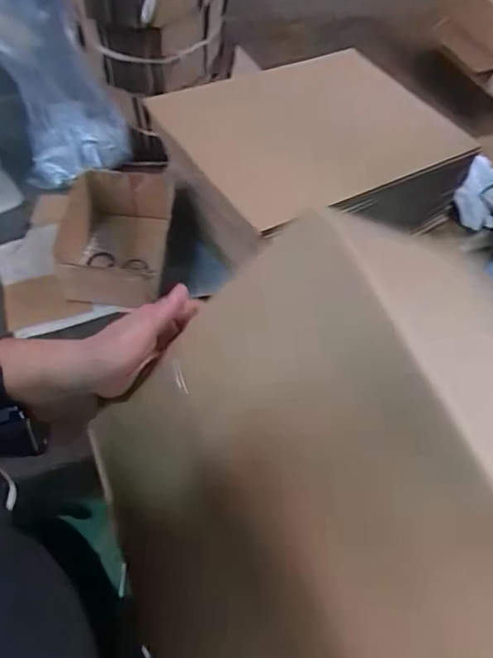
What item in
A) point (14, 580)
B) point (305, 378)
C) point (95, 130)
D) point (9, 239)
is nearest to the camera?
point (305, 378)

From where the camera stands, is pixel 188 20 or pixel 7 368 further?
pixel 188 20

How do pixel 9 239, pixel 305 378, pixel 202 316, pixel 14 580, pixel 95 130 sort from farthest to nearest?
pixel 95 130 > pixel 9 239 > pixel 202 316 > pixel 14 580 > pixel 305 378

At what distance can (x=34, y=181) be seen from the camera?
36.45 inches

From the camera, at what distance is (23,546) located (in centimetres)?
40.9

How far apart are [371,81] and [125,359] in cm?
72.4

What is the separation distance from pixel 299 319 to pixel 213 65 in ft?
2.285

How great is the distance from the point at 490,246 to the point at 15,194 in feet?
2.885

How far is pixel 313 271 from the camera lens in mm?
500

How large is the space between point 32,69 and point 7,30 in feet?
0.199

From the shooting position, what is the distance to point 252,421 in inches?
15.38

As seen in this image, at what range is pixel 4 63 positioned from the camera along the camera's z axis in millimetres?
833

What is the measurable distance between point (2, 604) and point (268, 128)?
2.799 feet

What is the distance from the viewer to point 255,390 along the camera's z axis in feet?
1.253

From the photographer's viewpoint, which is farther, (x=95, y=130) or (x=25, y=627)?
(x=95, y=130)

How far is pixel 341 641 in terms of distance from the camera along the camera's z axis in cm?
37.5

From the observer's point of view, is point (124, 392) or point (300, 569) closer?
point (300, 569)

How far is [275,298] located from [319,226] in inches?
4.48

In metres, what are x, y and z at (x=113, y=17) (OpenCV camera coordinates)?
(-0.208, -0.485, 0.774)

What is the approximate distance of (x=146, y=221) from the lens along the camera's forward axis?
0.841 metres

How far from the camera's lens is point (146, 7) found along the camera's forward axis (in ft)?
2.509

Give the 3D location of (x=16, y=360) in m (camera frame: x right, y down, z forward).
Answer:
(-0.196, 0.027, 0.412)

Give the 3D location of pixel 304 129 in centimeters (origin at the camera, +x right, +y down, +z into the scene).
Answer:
(10.8, -37.5, 93.4)
